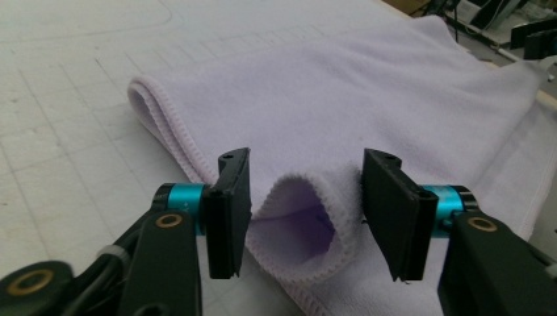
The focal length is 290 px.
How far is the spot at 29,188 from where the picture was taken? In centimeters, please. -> It's about 11.9 centimeters away.
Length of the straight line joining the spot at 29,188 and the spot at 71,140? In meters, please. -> It's about 0.030 meters.
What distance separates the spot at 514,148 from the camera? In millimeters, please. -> Close to 245 millimeters.
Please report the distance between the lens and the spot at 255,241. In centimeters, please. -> The depth is 9.9 centimeters.
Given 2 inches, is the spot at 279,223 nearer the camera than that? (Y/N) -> N.
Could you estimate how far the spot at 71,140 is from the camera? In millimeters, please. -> Close to 140 millimeters.
